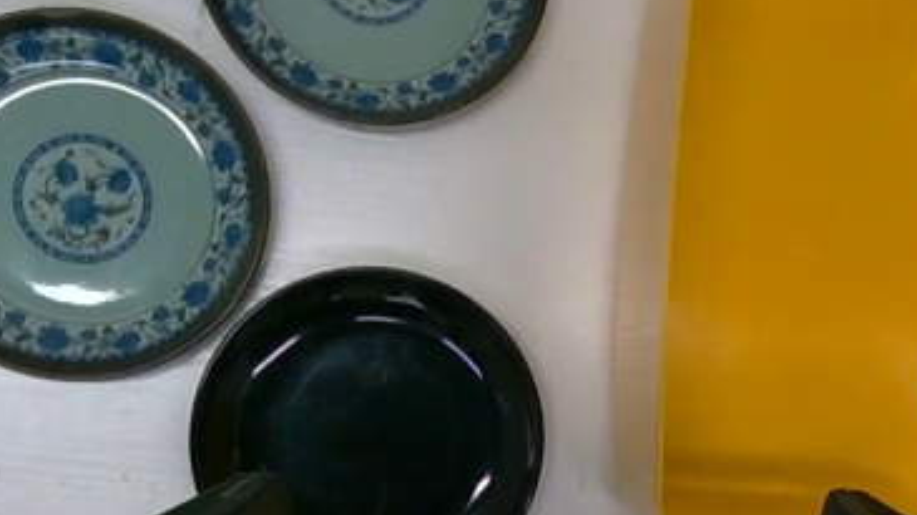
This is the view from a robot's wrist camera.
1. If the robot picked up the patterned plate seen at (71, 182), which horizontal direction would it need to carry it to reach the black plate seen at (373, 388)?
Right.
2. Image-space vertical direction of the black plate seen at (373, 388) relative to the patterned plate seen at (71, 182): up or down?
Down.
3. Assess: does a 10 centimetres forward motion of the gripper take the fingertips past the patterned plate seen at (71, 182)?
No.
